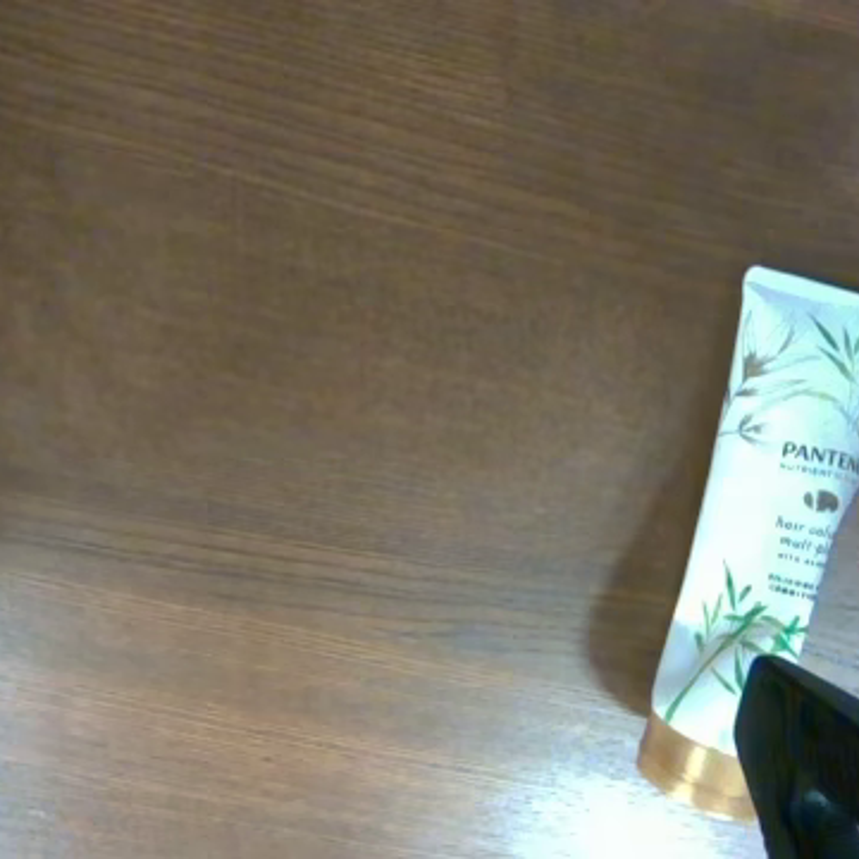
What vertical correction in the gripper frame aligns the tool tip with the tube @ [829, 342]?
down 28 mm

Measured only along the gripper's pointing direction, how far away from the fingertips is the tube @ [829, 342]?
212 mm

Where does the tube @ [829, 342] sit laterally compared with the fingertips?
right 180 mm

